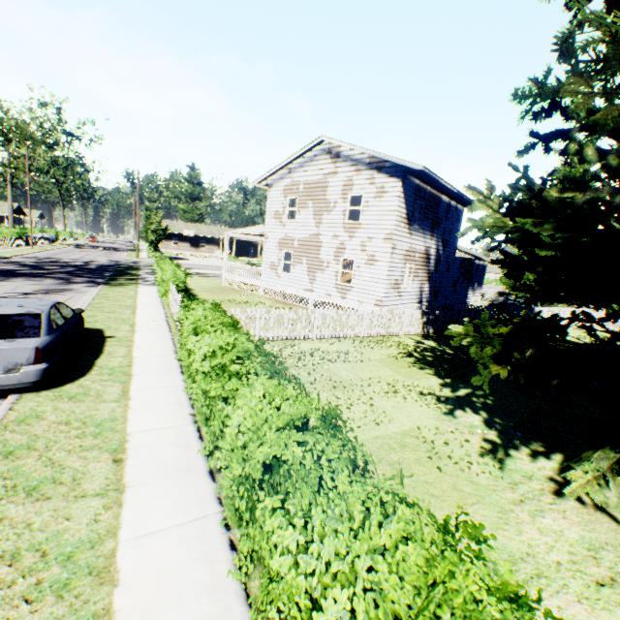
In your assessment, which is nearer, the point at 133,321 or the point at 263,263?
the point at 133,321

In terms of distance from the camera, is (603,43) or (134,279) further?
(134,279)

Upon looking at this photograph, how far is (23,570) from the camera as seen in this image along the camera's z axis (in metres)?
3.12

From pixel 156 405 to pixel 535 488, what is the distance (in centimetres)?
721

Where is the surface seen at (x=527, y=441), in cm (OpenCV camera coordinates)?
(478, 288, 681)

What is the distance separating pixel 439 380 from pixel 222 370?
7.82 meters

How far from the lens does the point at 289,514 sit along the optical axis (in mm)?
2463

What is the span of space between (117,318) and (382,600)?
13.6 metres

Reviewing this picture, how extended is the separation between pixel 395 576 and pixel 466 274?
28300 mm

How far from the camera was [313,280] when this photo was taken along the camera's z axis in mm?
19672

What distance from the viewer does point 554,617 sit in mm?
1626

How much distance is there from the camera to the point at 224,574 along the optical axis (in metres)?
3.29

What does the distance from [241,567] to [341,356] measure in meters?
8.23

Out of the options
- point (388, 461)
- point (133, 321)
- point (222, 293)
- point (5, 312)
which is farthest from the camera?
point (222, 293)

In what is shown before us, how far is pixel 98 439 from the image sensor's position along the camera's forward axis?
17.0 ft

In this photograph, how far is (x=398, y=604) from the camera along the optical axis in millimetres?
1623

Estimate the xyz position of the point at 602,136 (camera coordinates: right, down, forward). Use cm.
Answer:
(400, -238, 424)

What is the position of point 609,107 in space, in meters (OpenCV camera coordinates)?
(3.96, -2.68, 4.10)

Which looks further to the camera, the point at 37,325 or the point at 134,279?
the point at 134,279

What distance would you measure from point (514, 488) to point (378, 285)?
39.9 ft

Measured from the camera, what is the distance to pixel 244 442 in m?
3.48

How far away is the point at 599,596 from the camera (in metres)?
3.60

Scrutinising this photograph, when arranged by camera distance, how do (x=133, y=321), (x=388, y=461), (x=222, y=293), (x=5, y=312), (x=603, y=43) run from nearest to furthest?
(x=603, y=43) < (x=388, y=461) < (x=5, y=312) < (x=133, y=321) < (x=222, y=293)
